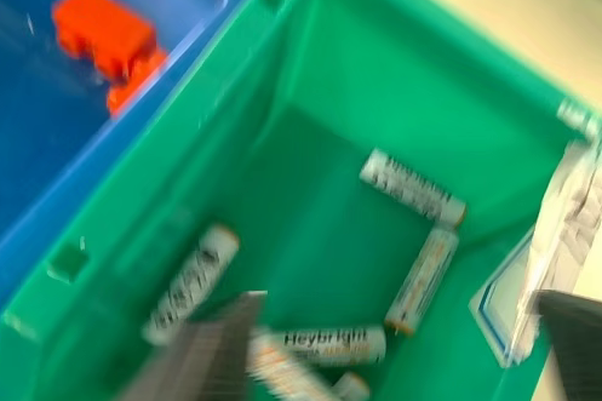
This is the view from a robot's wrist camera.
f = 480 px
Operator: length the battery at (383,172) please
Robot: I make the battery at (383,172) about 5.5 cm.
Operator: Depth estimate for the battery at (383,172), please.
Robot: It's about 22.7 cm away.
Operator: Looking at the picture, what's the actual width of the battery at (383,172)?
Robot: Close to 1.5 cm.
